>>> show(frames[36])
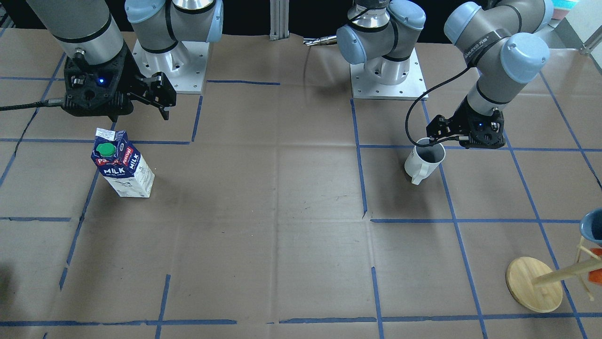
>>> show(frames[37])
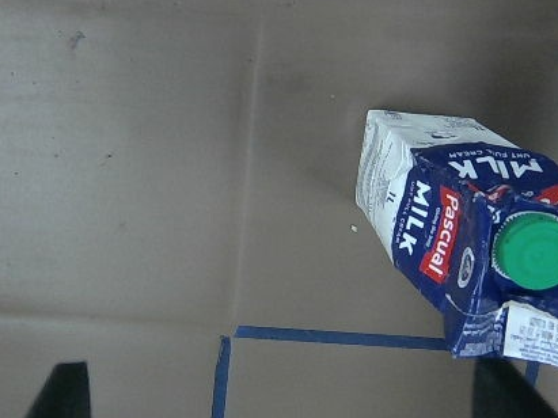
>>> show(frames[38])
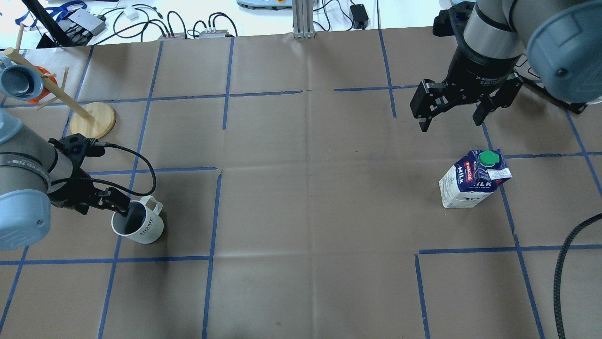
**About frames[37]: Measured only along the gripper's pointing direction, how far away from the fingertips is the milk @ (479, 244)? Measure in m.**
0.099 metres

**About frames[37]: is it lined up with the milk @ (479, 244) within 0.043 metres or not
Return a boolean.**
False

